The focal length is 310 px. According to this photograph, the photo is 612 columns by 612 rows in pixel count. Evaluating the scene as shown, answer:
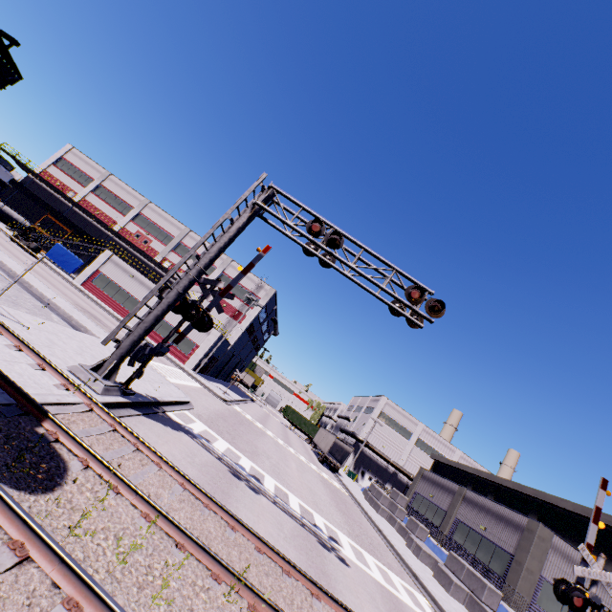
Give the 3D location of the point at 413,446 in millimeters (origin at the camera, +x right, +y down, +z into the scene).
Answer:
(19468, 25351, 55375)

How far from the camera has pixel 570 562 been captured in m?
18.8

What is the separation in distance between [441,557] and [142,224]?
2042 inches

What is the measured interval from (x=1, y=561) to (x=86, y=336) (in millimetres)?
13355

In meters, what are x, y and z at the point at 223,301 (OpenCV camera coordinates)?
(-11.75, -0.61, 43.47)

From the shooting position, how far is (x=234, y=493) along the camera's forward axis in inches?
392

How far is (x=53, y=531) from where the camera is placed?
399 centimetres

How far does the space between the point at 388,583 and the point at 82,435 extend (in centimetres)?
1331

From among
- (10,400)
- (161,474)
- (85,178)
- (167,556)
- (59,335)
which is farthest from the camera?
(85,178)

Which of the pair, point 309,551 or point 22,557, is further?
point 309,551

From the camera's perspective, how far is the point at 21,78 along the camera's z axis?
6.27 meters

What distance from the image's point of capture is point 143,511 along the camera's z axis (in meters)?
5.43

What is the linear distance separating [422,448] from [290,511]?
51.4m

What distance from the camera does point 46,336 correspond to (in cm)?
1043

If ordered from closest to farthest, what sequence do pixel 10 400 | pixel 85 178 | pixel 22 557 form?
pixel 22 557, pixel 10 400, pixel 85 178

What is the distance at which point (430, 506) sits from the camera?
29.8m

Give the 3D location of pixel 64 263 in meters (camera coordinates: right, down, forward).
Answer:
(-27.42, -4.83, 34.75)

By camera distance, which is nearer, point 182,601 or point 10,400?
point 182,601

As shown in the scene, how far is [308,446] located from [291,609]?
51.6 meters

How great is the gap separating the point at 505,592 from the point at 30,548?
25.7m

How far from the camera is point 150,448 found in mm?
7613

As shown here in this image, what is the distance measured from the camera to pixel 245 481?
11859mm

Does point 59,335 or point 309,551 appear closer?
point 309,551
